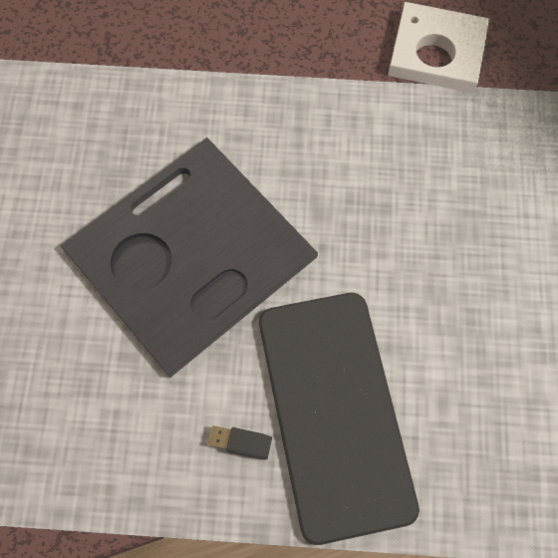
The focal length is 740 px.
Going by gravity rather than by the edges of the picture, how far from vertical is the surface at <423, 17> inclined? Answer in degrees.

89

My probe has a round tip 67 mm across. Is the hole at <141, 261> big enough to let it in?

No

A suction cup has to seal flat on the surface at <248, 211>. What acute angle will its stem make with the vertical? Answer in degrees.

0

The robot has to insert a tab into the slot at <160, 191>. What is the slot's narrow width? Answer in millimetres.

11

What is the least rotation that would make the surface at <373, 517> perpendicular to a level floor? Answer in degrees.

90

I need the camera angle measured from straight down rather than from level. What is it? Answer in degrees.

20

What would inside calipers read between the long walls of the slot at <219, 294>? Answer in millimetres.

22

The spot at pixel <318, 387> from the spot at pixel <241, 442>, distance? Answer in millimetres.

59

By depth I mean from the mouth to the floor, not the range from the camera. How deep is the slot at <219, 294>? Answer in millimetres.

4

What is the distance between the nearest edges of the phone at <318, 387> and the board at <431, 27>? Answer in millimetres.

177

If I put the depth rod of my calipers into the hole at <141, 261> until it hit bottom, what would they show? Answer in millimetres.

6

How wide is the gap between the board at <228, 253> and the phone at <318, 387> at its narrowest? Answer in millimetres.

7

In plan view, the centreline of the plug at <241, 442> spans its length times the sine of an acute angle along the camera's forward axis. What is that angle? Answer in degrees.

12

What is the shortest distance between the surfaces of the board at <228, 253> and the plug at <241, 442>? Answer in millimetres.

42

